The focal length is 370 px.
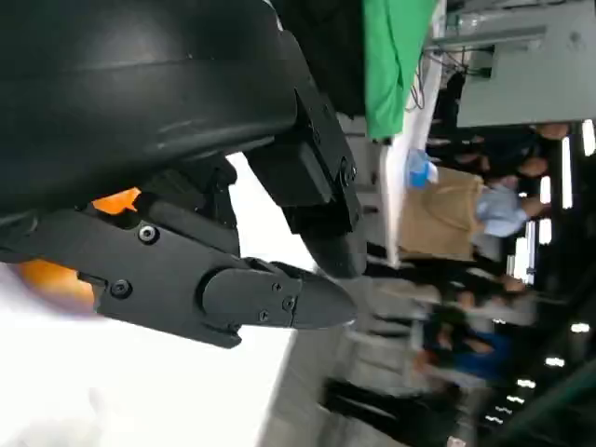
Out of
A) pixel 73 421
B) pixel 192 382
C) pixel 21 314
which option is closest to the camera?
pixel 21 314

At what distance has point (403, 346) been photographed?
3.484 m

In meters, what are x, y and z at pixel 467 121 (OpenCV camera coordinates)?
(0.482, -0.304, 1.066)

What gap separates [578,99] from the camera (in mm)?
952

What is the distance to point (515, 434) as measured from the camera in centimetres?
314.5

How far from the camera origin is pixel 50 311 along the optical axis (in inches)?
10.07

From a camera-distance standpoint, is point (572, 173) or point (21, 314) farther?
point (572, 173)

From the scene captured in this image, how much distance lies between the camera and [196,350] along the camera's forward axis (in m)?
0.416

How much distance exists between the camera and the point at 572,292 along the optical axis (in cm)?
365.1

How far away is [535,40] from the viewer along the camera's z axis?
41.96 inches

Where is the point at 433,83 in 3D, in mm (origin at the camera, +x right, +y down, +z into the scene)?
(528, -576, 1476)

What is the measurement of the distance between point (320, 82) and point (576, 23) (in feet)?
2.806

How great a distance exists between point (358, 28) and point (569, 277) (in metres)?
4.116

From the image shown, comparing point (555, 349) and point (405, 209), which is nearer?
point (405, 209)

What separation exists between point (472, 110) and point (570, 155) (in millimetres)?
3443

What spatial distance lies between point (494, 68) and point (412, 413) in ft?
7.988

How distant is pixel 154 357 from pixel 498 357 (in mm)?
3740

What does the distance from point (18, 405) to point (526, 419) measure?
3898mm

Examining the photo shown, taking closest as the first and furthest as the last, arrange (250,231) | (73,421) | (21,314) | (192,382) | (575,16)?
(21,314) → (73,421) → (192,382) → (250,231) → (575,16)

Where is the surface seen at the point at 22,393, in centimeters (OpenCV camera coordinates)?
(-19.0, 11.5, 24.6)

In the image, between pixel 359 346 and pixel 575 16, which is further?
pixel 359 346

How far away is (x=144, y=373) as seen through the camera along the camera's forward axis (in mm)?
347

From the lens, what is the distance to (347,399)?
9.603ft
